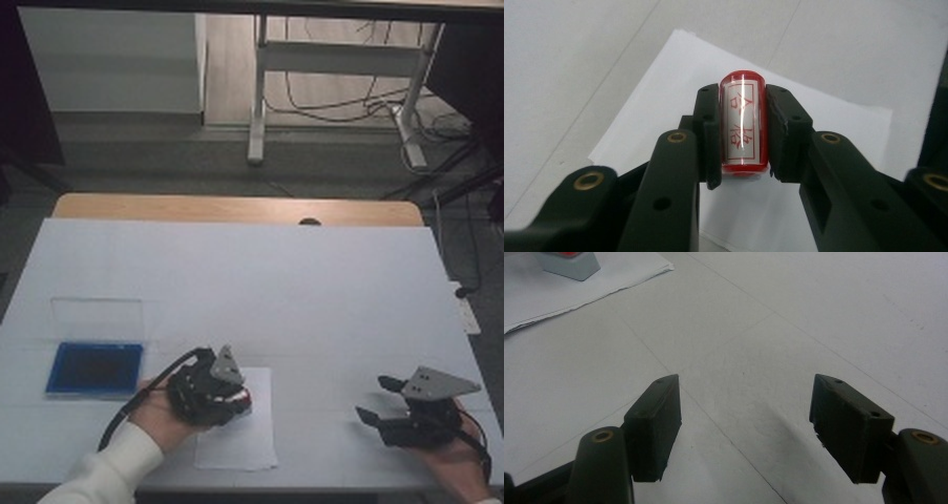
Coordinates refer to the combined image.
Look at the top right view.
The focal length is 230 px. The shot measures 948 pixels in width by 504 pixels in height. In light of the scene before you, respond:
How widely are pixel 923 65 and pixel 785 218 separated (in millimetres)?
145

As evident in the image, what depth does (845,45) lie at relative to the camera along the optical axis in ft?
0.52

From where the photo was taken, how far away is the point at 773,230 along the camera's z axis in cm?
12.5

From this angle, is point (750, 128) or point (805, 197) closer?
point (805, 197)

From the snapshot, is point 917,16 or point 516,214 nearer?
point 516,214

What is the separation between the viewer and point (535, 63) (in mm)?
148

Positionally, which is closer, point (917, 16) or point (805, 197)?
point (805, 197)

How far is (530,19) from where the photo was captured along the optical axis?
0.513ft

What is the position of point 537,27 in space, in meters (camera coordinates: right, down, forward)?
(-0.129, -0.068, 0.155)

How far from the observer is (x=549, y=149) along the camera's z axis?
0.442 feet

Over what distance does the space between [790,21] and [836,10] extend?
1.46 inches

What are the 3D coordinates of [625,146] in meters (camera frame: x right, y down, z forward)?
(-0.060, 0.012, 0.135)

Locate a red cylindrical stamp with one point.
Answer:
[742, 126]

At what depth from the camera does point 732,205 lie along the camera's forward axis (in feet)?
0.42

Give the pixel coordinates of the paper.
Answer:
[828,126]

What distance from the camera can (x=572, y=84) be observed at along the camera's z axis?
0.14 meters

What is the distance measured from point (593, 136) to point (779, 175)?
0.11 m

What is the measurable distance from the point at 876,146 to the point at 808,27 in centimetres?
9.2

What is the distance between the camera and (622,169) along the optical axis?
0.13 metres
